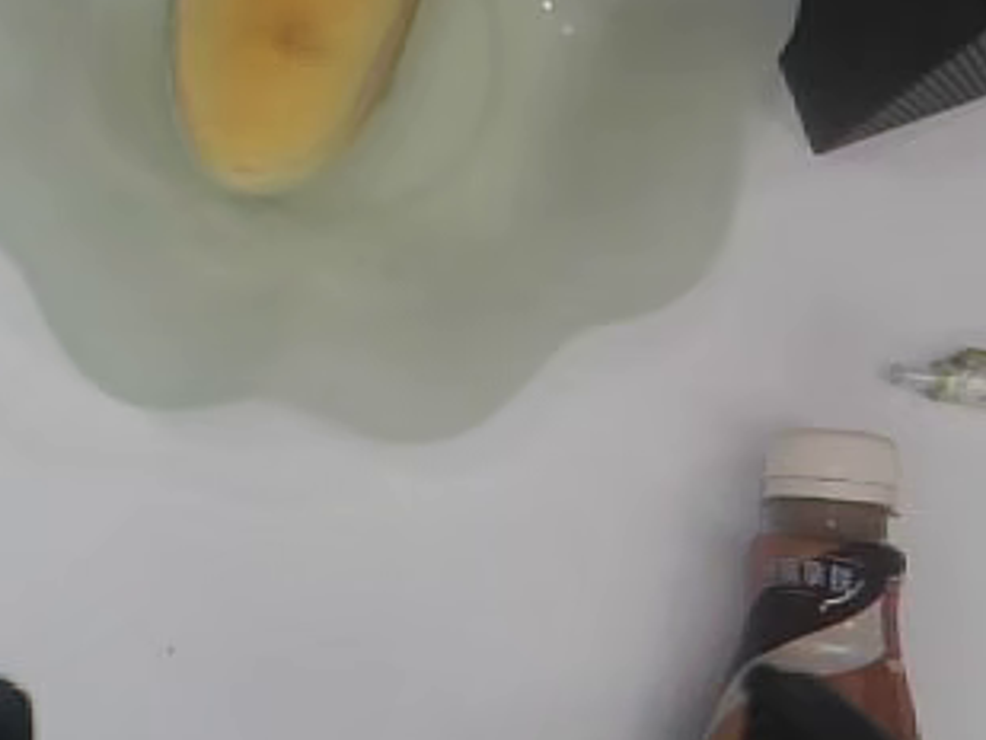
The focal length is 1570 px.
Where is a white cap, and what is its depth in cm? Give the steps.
Position in the image: (824, 467)
Opposite edges: (767, 459), (897, 473)
Apparent size = sqrt((897 - 767)**2 + (473 - 459)**2) = 131 px
Actual size ~ 3.0 cm
Depth = focal length * actual size / apparent size = 1570 * 3.0 / 131 = 36.0 cm
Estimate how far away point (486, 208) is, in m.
0.421
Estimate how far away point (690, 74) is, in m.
0.390
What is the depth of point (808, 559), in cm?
37.8
